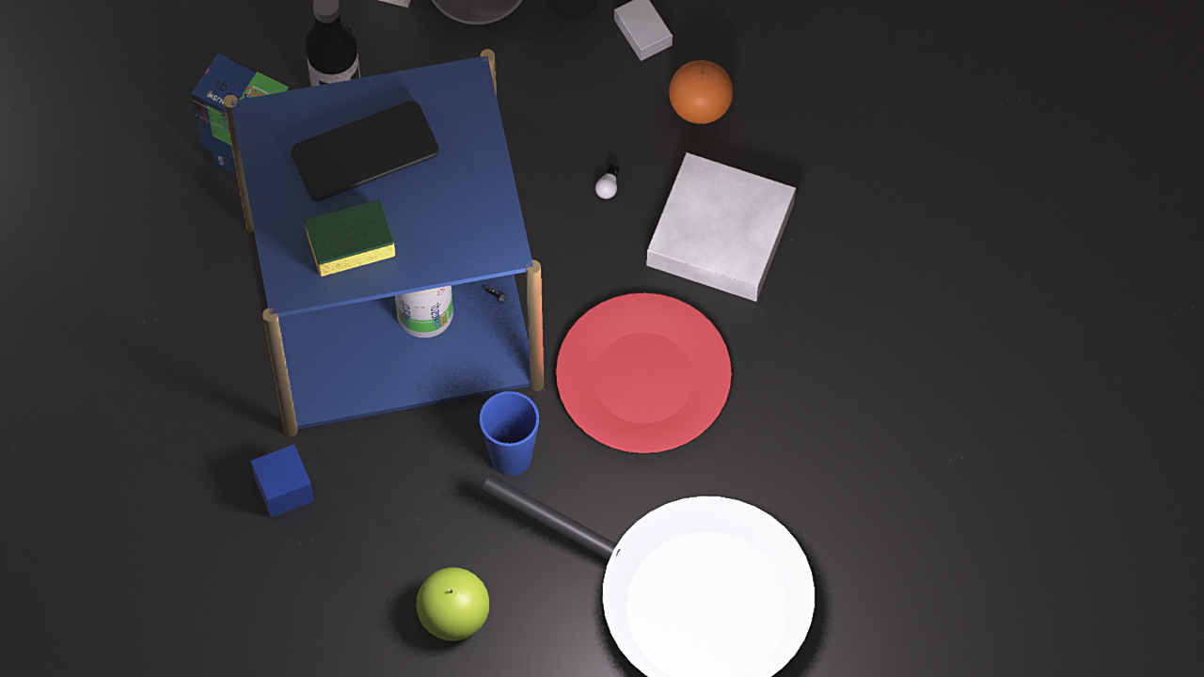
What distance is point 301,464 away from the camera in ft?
14.558

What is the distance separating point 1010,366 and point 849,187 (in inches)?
11.73

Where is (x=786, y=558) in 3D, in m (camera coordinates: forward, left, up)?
(4.423, -0.211, -0.252)

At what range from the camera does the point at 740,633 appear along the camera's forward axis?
4406 millimetres

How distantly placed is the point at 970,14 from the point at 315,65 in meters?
0.813

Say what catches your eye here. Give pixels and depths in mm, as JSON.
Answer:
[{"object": "cup", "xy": [510, 431], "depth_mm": 4487}, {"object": "phone", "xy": [364, 150], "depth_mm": 4293}]

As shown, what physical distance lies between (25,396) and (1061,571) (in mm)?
1223

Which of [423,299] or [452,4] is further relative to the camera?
[452,4]

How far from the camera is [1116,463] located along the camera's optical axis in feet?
14.759

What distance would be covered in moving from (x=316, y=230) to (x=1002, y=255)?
879mm

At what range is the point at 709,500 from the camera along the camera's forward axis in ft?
14.538

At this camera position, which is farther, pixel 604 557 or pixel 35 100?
pixel 35 100

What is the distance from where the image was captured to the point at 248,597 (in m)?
4.427

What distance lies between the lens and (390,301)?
4571mm

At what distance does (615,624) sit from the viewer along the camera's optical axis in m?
4.377

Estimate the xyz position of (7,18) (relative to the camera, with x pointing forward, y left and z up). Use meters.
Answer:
(4.739, 0.729, 0.393)

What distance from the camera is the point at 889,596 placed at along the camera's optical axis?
442.9 centimetres
